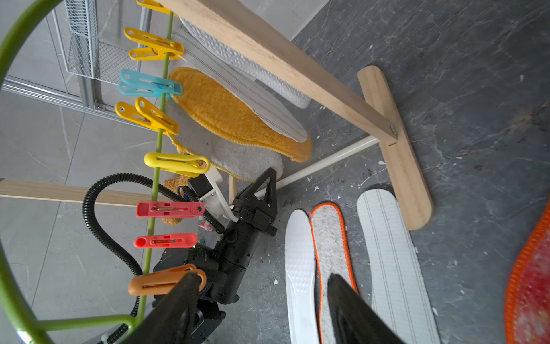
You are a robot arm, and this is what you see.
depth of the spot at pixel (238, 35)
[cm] 11.2cm
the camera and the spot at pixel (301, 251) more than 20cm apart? Yes
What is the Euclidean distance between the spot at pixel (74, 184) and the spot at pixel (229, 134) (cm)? 72.5cm
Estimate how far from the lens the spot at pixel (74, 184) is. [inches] 25.3in
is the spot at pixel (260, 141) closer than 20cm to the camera No
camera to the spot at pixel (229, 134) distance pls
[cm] 23.4cm
